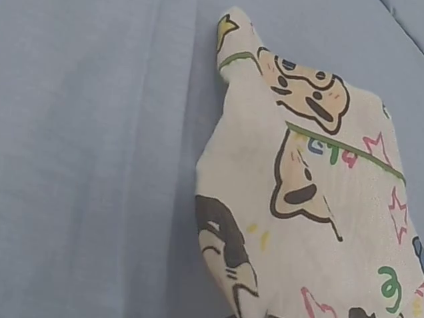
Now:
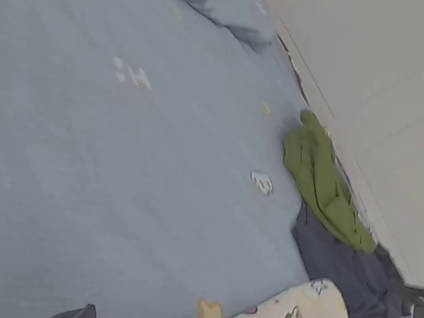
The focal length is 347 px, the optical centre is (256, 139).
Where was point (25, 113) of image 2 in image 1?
[413, 217]
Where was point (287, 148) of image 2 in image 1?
out of view
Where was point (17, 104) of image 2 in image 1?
[409, 208]
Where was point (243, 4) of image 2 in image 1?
out of view
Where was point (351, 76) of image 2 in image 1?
out of view
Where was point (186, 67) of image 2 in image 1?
out of view
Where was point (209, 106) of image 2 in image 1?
out of view
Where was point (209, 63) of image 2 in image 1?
out of view
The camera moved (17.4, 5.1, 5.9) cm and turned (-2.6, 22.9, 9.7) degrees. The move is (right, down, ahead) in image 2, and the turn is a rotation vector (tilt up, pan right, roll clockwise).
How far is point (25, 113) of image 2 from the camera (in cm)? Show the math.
In image 1: (413, 217)
Lens distortion: too large to triangulate
Depth by eye ≈ 20.5 cm
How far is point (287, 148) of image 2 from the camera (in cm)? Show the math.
In image 1: out of view, so can't triangulate
Depth by eye ≈ 60.0 cm
